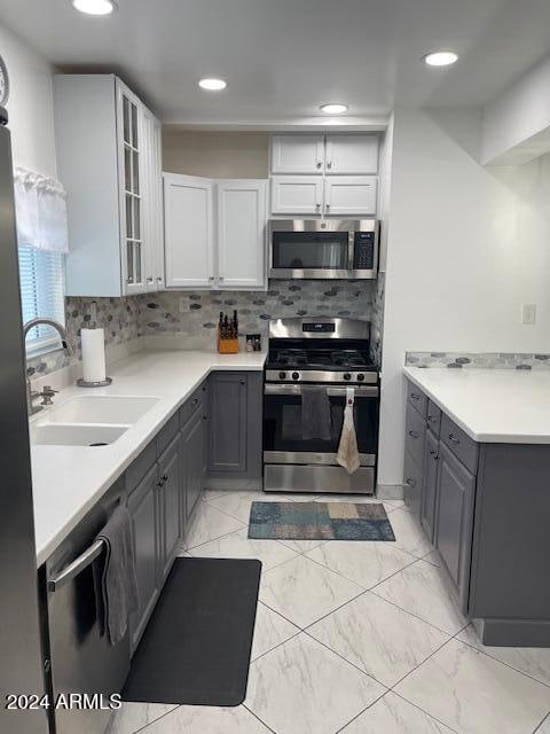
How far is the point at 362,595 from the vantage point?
8.29 feet

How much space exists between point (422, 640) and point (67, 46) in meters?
2.93

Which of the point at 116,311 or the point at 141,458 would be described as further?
the point at 116,311

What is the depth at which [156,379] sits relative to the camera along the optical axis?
119 inches

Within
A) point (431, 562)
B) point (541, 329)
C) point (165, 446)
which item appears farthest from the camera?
point (541, 329)

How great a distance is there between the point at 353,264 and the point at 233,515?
1.78 metres

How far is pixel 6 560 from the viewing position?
914 mm

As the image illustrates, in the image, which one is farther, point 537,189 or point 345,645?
point 537,189

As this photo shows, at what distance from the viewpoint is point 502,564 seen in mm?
2154

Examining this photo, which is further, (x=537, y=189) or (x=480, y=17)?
(x=537, y=189)

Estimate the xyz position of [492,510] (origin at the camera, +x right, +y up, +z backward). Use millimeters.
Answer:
(851, -564, -2141)

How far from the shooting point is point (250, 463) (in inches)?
144

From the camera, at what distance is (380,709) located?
1.86m

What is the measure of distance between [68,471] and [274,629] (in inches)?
47.5

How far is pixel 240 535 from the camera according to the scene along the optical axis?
10.2ft

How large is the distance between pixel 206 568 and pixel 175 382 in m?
0.97

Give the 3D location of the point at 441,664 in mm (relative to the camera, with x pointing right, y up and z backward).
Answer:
(637, -1136, -2086)

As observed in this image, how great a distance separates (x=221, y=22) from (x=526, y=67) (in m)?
1.42

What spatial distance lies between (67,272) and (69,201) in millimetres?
345

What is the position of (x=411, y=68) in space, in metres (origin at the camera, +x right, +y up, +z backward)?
(0.65, 1.41, -2.58)

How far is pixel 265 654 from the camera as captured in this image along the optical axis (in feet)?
7.02

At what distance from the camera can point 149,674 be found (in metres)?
2.03

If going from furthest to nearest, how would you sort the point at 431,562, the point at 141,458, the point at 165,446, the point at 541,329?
the point at 541,329, the point at 431,562, the point at 165,446, the point at 141,458
